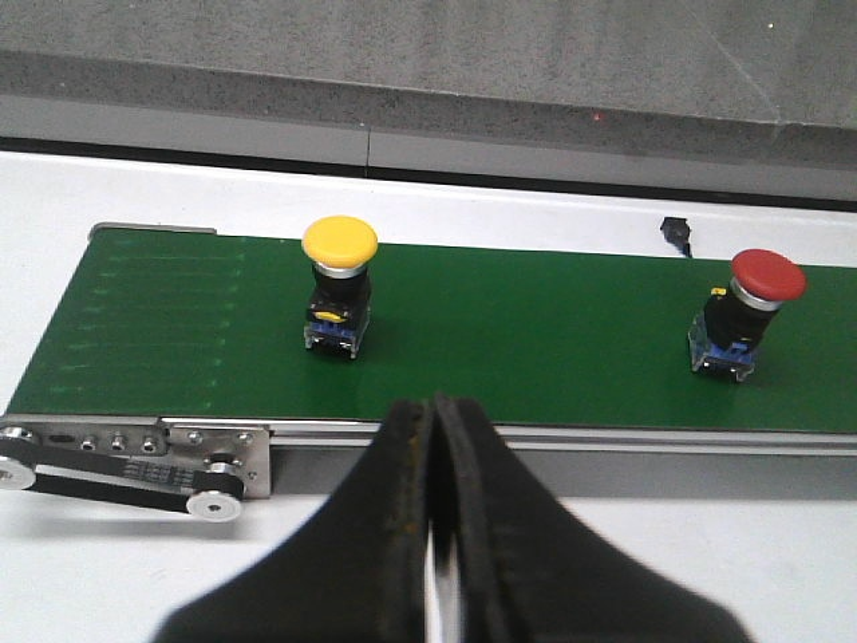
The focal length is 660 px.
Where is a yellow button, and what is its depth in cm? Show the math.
Position in the image: (338, 241)
Endpoints: (303, 242), (376, 242)
Size in pixels = 376 - 303 = 73 px
Physical size ≈ 3.7 cm
Distance from the camera = focal length * physical size / size in pixels = 660 * 3.7 / 73 = 33.5 cm
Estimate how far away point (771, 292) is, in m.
0.341
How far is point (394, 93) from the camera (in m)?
0.565
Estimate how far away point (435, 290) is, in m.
0.421
